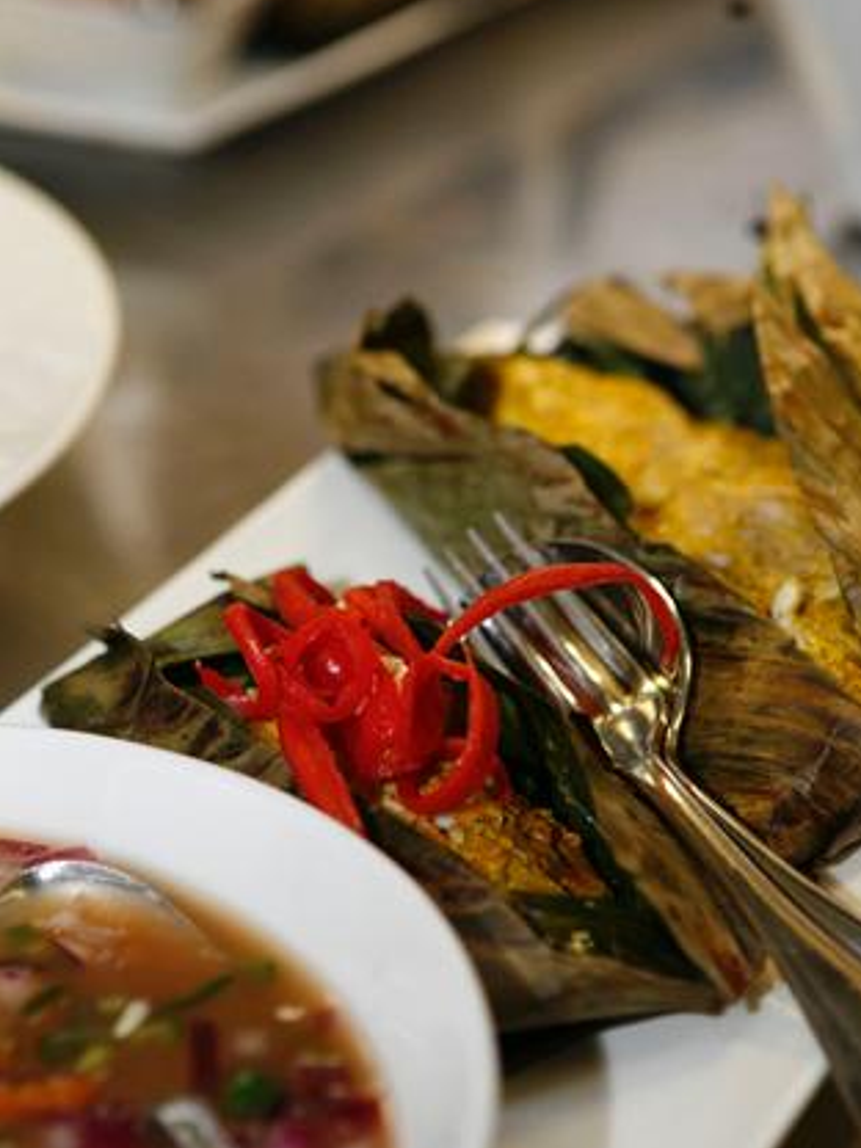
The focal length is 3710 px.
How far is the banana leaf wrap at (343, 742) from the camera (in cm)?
55.0
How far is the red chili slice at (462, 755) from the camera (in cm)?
56.4
